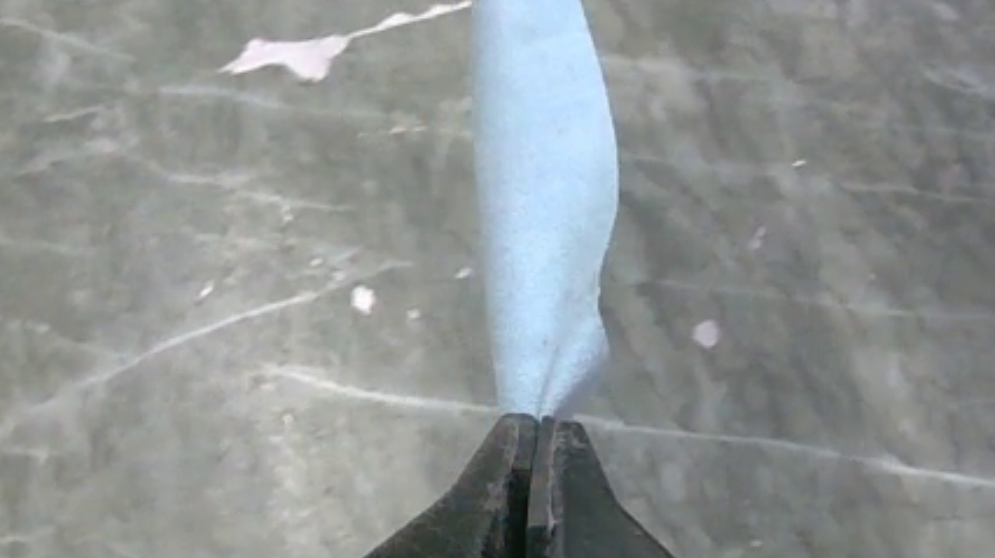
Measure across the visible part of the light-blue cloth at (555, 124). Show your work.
Real span ≈ 2.4 cm
Endpoints: (478, 130), (610, 120)
Apparent span = √((610 - 478)² + (130 - 120)²) = 132 px
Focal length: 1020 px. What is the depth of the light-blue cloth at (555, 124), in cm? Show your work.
Distance from the camera = focal length × real span / apparent span = 1020 × 2.4 / 132 = 18.5 cm
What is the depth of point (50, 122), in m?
0.310
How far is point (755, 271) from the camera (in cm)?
27.2
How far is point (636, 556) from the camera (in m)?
0.090
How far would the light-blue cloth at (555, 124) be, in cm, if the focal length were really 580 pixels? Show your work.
Distance from the camera = focal length × real span / apparent span = 580 × 2.4 / 132 = 10.5 cm
